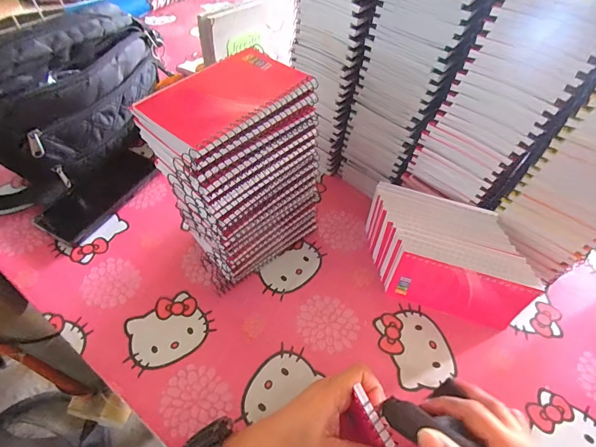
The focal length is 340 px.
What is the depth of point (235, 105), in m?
0.281
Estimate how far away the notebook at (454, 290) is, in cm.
36.2
